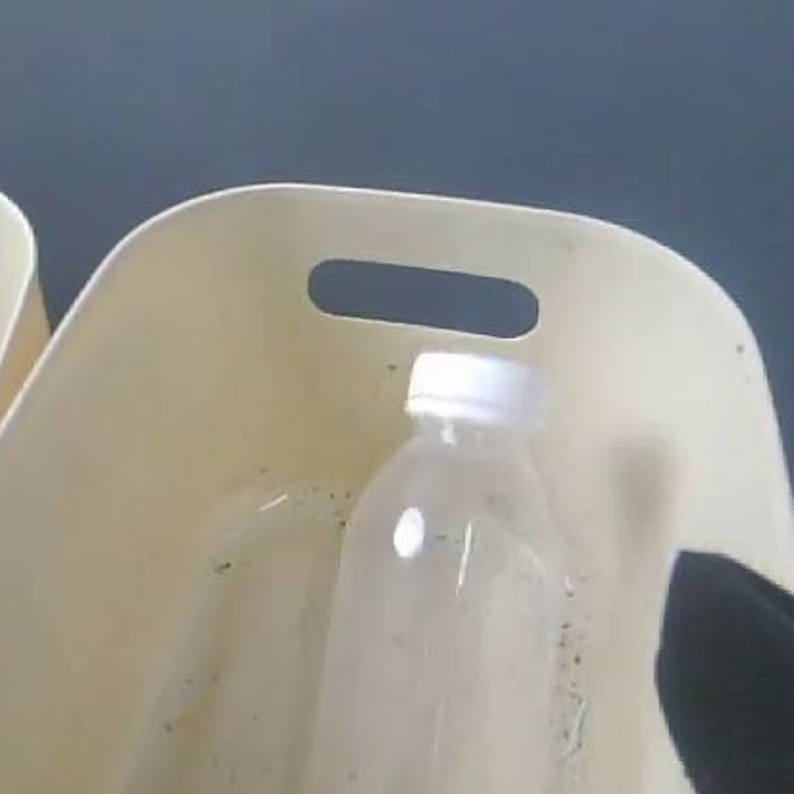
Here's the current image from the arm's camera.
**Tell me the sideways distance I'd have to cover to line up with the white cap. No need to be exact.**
Right: 6 centimeters.

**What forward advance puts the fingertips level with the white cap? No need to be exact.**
18 centimeters.

